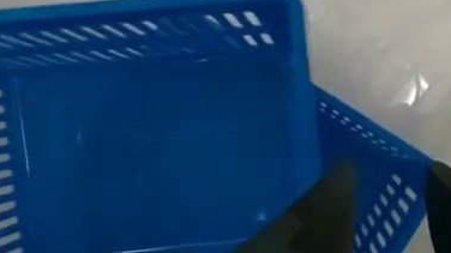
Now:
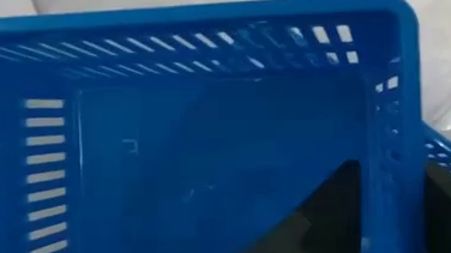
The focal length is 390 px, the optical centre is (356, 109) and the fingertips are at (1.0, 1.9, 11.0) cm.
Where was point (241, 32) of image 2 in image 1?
[163, 20]
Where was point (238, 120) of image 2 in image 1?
[167, 102]
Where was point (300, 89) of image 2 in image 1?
[222, 71]
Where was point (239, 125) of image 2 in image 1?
[169, 106]
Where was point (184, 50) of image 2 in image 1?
[113, 38]
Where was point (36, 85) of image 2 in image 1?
out of view
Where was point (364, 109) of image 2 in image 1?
[285, 86]
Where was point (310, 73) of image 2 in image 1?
[234, 54]
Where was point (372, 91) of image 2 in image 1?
[289, 69]
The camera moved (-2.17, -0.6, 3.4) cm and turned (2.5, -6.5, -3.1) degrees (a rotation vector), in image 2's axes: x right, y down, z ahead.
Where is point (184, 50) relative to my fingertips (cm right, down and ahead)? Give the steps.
Match in image 1: (113, 38)
Lens distortion: small, but the shift is too small to rely on once the turn is undone
Depth: about 13.8 cm
Right of the camera = (x - centre x) * depth / focal length = (184 - 356) * 13.8 / 390 = -6.1 cm
Down from the camera = (y - centre y) * depth / focal length = (50 - 109) * 13.8 / 390 = -2.1 cm
Offset = (right, down, depth) - fingertips = (-6.1, -2.1, 13.8) - (1.0, 1.9, 11.0) = (-7.1, -4.0, 2.8) cm
Would closing now pinch that exact spot? no
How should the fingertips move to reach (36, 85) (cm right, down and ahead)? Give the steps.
Match in image 1: out of view, so can't triangulate
Depth: about 16.5 cm
Right of the camera: about -13.7 cm
Down from the camera: about -1.0 cm
Offset = (right, down, depth) - fingertips = (-13.7, -1.0, 16.5) - (1.0, 1.9, 11.0) = (-14.7, -2.9, 5.5) cm
Would closing now pinch that exact spot? no
